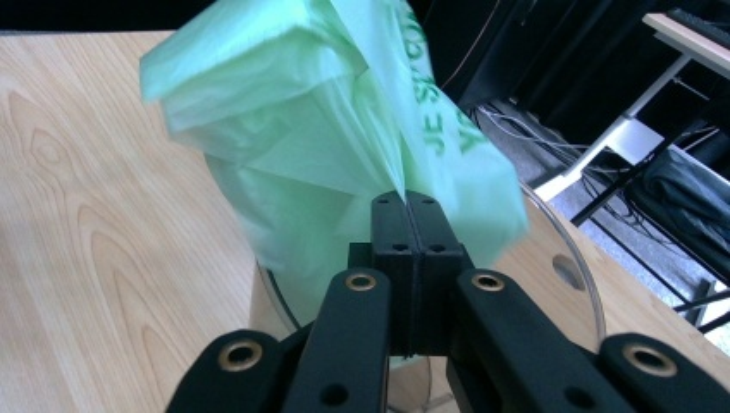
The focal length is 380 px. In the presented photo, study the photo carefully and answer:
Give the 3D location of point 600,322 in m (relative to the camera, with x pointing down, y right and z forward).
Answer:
(0.120, 0.242, 0.381)

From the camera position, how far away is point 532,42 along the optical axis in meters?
1.707

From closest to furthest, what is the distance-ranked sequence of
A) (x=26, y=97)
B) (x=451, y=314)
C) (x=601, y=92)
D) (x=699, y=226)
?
(x=451, y=314), (x=26, y=97), (x=699, y=226), (x=601, y=92)

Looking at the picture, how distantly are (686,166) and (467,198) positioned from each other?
1.221 m

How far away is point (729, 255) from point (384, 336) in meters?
1.243

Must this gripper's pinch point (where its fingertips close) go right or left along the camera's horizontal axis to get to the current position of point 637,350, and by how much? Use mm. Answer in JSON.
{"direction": "right", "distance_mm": 32}

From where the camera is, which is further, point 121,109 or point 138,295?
point 121,109

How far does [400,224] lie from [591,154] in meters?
1.853

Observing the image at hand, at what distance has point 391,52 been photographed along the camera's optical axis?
0.110 m

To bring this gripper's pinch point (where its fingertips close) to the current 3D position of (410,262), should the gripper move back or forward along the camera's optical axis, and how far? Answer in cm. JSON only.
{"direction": "back", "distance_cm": 3.4}

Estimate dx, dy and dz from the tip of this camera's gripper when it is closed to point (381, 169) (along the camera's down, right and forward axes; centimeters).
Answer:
(-1.8, -0.3, 0.6)

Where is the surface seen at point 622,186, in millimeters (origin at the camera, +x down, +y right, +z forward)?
(-55, 751, 1081)

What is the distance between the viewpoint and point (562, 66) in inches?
73.75

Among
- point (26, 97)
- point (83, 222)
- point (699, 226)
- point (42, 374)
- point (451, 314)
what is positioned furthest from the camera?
point (699, 226)

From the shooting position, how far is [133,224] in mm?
297

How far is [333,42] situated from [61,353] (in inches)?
9.96

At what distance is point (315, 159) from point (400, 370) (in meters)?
0.219

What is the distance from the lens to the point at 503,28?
139.5 cm

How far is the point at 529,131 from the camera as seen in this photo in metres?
1.984

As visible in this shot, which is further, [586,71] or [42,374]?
[586,71]

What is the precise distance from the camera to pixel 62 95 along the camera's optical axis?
0.362m

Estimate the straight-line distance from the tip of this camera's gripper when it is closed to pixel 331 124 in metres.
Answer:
0.038

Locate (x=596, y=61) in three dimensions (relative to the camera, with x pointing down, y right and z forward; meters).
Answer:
(-0.682, 1.093, 1.749)

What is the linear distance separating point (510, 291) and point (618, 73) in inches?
82.75

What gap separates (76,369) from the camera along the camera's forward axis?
0.735 feet

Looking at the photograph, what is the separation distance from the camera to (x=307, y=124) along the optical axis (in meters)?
0.121

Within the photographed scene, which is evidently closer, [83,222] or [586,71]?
[83,222]
